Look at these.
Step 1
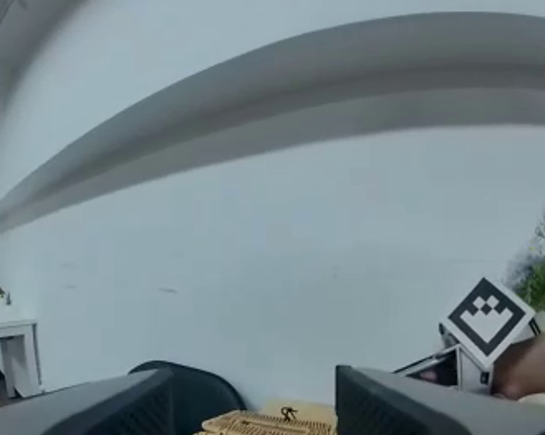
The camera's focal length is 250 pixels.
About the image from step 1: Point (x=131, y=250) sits 72.3 cm from the camera.
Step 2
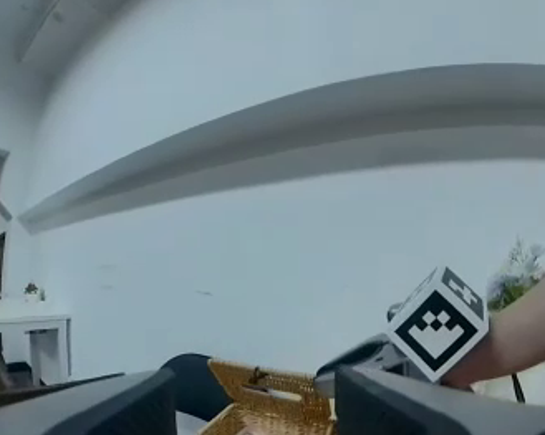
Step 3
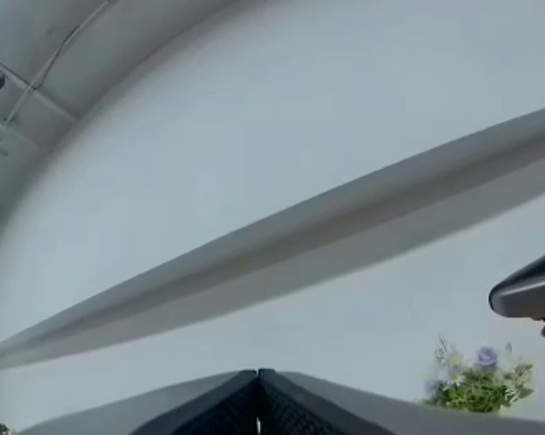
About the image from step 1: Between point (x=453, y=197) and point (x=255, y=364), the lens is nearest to point (x=453, y=197).
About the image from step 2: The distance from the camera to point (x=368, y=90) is 55.9 cm.
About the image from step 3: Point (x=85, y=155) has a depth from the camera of 123.2 cm.
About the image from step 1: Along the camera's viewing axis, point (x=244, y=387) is 51.6 cm out.
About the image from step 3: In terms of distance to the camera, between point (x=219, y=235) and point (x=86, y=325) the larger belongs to point (x=86, y=325).
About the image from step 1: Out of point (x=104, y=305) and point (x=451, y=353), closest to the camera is point (x=451, y=353).
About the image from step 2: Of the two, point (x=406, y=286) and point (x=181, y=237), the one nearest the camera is point (x=406, y=286).
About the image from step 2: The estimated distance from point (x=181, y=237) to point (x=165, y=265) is 13.2 cm.
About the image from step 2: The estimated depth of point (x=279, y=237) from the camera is 70.6 cm.
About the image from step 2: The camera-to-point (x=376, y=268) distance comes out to 58.3 cm.
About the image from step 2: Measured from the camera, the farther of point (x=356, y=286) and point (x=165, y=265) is point (x=165, y=265).
